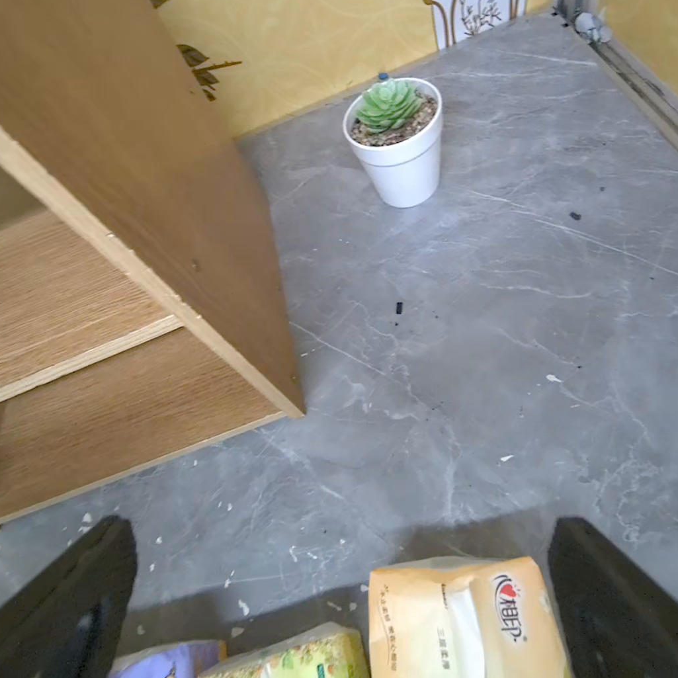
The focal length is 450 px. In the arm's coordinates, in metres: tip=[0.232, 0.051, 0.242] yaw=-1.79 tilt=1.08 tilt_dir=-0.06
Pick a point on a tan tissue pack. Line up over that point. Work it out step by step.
Tan tissue pack: at (460, 616)
Where the gripper would land: (433, 581)
Error right in the picture ≈ 0.012 m
Error up in the picture ≈ -0.014 m
Picture right, in the arm's axes = (cos(yaw), sin(yaw)) = (cos(-1.79), sin(-1.79)) = (-0.217, -0.976)
Picture up, in the arm's axes = (-sin(yaw), cos(yaw)) = (0.976, -0.217)
Move = error right × picture right + error up × picture up = 0.012 × (-0.217, -0.976) + (-0.014) × (0.976, -0.217) = (-0.016, -0.009) m
Goal = tip + move = (0.232, 0.051) + (-0.016, -0.009) = (0.216, 0.042) m
Length of the move = √((-0.016)² + (-0.009)²) = 0.018 m
Lined up before the move (within 0.02 m)? 0.018 < 0.02, so yes
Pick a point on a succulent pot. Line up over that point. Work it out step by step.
Succulent pot: at (402, 166)
Where the gripper would land: (433, 581)
Error right in the picture ≈ 0.006 m, ignoring height (the point only appears left of the landing spot because of the viewpoint)
Error up in the picture ≈ 0.304 m
Picture right, in the arm's axes = (cos(yaw), sin(yaw)) = (cos(-1.79), sin(-1.79)) = (-0.217, -0.976)
Picture up, in the arm's axes = (-sin(yaw), cos(yaw)) = (0.976, -0.217)
Move = error right × picture right + error up × picture up = 0.006 × (-0.217, -0.976) + 0.304 × (0.976, -0.217) = (0.295, -0.072) m
Goal = tip + move = (0.232, 0.051) + (0.295, -0.072) = (0.527, -0.021) m
Length of the move = √(0.295² + (-0.072)²) = 0.304 m
Lined up before the move (within 0.02 m)? 0.304 ≥ 0.02, so no
